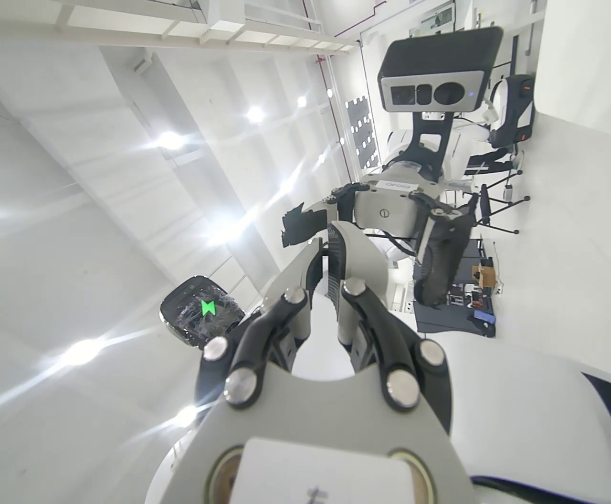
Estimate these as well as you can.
Operator: Roughly how far is the spot at pixel [207, 438] from the spot at pixel [203, 393] in the actual scene? [cm]
Robot: 1.4
Operator: Please verify whether the lens is less than 200 centimeters from the spot at pixel [81, 418]. (yes/no)
Robot: No
Operator: In three-dimensional space, how far apart are the spot at pixel [419, 68] and the spot at pixel [350, 267]? [cm]
Robot: 13.2
